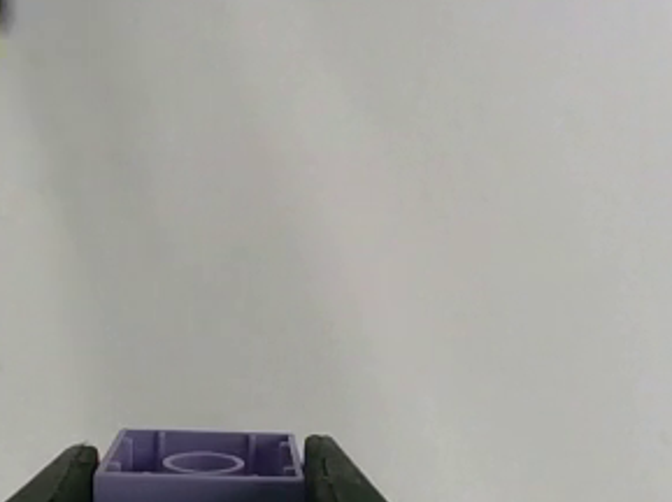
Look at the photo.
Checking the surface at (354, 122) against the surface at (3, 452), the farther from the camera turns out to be the surface at (354, 122).
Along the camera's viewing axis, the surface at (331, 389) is 0.393 m out.
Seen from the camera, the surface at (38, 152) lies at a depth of 0.367 m.
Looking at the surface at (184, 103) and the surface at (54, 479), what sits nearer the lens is the surface at (54, 479).
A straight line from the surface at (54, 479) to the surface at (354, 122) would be 0.344 m long.
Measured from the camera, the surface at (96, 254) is 0.364 m away.
